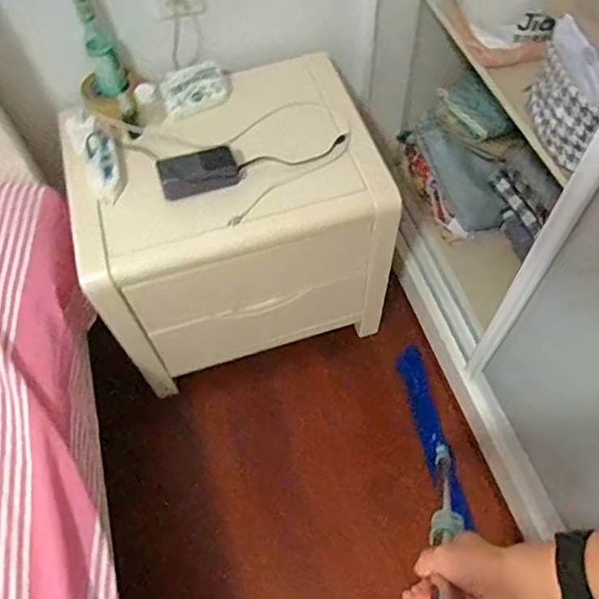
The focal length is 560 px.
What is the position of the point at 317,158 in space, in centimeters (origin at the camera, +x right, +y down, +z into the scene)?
(3.4, -26.6, 105.8)

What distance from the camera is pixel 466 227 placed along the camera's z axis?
1.41 m

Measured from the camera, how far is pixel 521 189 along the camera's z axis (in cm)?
130.8

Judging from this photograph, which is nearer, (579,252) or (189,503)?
(579,252)

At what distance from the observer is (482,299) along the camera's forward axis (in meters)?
1.52

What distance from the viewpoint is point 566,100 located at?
2.720 ft

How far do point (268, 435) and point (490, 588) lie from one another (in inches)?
35.82

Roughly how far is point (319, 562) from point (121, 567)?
0.41 m

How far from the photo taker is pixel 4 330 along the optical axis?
851 millimetres

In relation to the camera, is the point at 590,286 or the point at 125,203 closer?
the point at 590,286

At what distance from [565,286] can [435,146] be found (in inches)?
31.13

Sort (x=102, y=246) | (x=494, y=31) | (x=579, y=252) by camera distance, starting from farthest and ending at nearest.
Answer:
(x=494, y=31) → (x=102, y=246) → (x=579, y=252)

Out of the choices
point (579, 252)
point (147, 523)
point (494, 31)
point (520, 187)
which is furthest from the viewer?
point (520, 187)

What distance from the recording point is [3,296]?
2.869 ft

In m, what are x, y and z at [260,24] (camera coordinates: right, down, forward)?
(-0.103, -0.720, 1.472)

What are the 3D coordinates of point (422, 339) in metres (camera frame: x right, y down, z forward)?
(0.311, 0.101, 1.416)

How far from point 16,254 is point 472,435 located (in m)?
1.01

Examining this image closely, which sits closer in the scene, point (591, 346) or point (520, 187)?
point (591, 346)

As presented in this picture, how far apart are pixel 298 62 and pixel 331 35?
0.889 ft

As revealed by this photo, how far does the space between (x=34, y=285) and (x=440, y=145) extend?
1019 millimetres

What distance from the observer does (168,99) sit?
1081 millimetres

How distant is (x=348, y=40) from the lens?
4.761 feet

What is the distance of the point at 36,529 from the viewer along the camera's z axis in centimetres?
74.9
